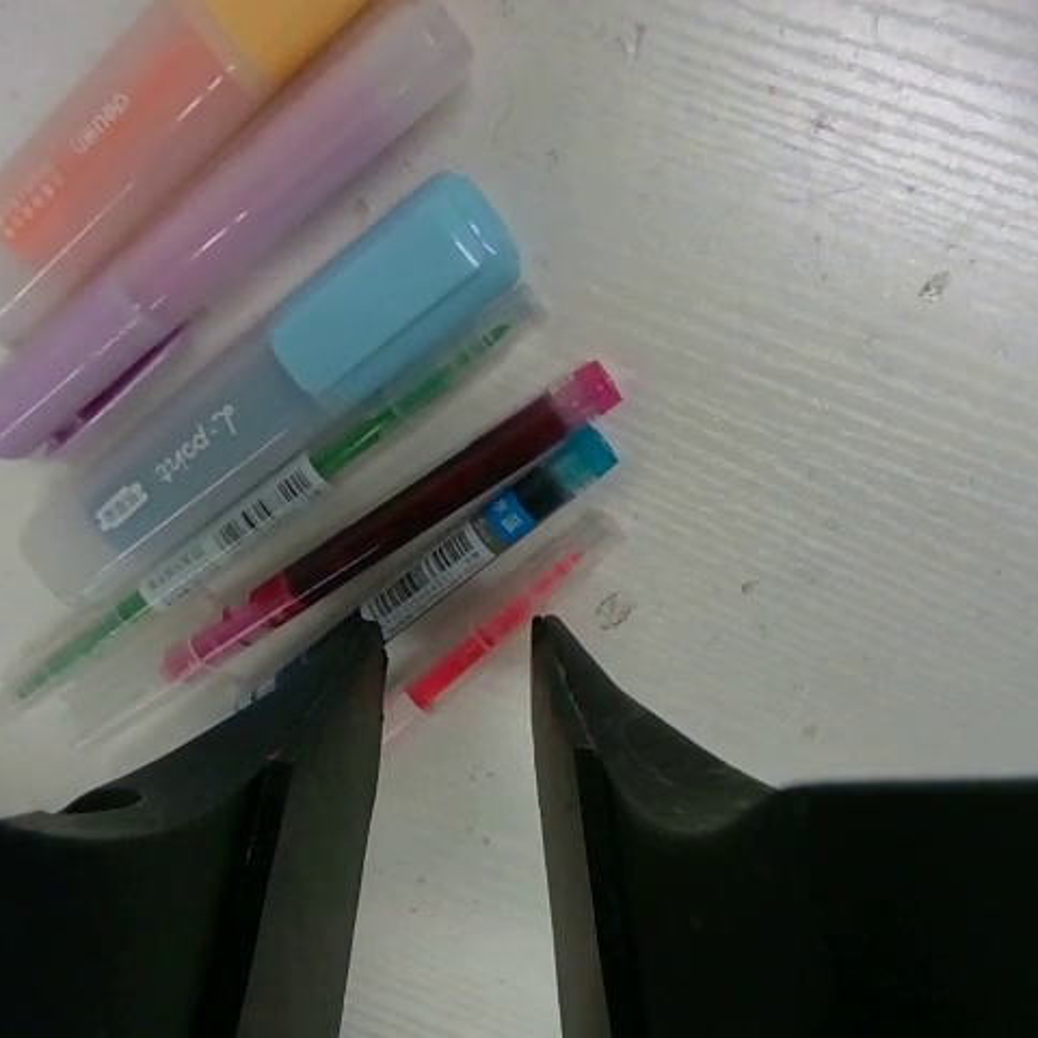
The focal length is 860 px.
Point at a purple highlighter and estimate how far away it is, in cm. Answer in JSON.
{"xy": [403, 59], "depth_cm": 13.2}
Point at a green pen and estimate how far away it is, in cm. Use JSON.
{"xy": [282, 498], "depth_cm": 16.6}
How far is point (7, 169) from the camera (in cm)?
15.4
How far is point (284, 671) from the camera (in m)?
0.180
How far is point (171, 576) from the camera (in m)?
0.174
